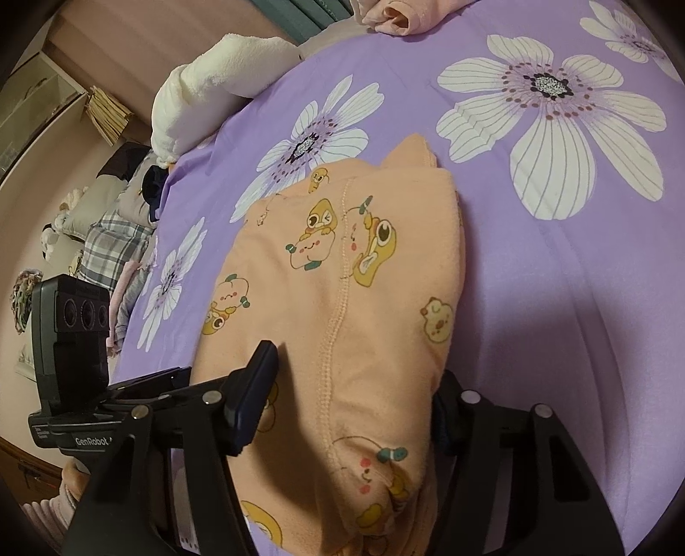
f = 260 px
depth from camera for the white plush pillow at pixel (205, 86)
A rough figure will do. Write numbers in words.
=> Three hundred fifty-three millimetres
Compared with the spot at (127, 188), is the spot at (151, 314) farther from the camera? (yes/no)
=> No
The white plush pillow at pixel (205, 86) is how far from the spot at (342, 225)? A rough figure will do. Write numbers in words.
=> Four hundred eighty-nine millimetres
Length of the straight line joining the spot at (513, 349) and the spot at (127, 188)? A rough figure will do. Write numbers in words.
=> One thousand two hundred eighty millimetres
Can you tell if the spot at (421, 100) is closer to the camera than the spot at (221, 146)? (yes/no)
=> Yes
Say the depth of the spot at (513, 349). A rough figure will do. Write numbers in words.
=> Eighty-five millimetres
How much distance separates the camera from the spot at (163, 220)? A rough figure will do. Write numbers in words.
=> Five hundred forty millimetres
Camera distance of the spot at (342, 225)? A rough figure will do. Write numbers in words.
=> One hundred thirty-five millimetres
